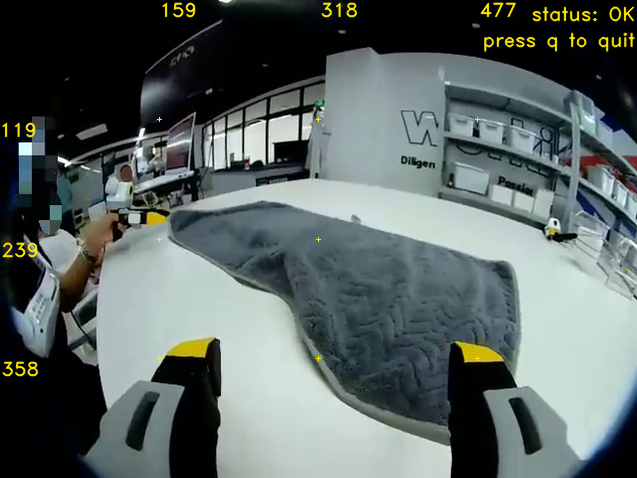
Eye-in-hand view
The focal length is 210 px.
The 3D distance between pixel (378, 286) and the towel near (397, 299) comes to 3 centimetres.
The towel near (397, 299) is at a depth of 23 centimetres.
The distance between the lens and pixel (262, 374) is 15 centimetres.
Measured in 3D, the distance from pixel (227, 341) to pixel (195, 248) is 25 centimetres.
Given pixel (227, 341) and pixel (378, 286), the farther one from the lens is pixel (378, 286).
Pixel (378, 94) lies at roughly 223 centimetres from the camera.
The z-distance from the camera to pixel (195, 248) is 34 centimetres.
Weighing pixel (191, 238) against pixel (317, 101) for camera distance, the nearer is pixel (191, 238).
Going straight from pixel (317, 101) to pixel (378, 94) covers 144 centimetres.
